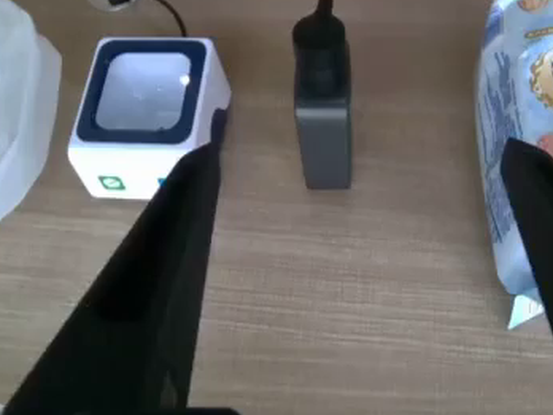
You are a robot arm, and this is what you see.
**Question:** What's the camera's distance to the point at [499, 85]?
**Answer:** 333 mm

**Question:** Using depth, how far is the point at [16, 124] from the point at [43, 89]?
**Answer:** 41 mm

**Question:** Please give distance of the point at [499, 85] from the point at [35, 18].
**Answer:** 459 mm

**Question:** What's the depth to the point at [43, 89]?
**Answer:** 408 mm

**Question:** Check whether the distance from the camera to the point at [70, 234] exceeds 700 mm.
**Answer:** no

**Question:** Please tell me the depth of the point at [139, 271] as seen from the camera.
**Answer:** 90 mm

